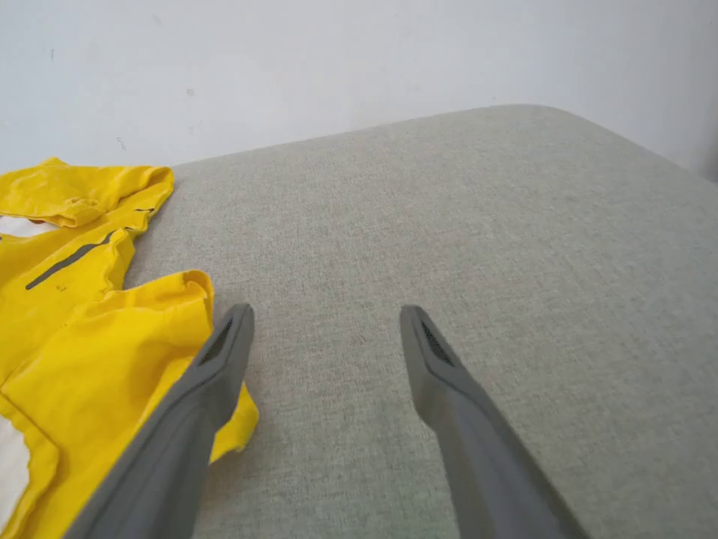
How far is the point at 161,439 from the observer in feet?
0.20

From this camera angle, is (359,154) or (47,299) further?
(359,154)

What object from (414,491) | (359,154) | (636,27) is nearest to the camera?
(414,491)

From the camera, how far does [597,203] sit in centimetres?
24.9

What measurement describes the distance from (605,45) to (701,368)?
1.815 feet

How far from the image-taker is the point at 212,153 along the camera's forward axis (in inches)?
21.18

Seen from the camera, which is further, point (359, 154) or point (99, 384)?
point (359, 154)

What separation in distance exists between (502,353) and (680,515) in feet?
0.25

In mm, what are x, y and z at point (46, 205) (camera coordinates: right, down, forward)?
(-233, -48, 255)

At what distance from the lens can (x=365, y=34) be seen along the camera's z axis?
474 millimetres

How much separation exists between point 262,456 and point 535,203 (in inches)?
8.68

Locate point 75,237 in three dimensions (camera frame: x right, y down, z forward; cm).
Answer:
(-19.7, -2.2, 23.9)

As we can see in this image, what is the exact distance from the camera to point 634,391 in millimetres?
154

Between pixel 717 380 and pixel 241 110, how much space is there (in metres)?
0.54

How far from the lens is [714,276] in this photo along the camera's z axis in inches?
7.78

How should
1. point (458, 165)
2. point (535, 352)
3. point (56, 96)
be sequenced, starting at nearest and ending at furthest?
point (535, 352)
point (458, 165)
point (56, 96)

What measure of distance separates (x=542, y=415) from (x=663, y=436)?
42 millimetres

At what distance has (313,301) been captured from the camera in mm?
195

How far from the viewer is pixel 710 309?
18.2cm

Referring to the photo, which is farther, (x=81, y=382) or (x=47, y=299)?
(x=47, y=299)

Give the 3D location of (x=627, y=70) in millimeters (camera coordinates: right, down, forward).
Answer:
(395, -293, 562)

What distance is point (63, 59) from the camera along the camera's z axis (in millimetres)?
428

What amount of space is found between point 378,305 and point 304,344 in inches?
1.67
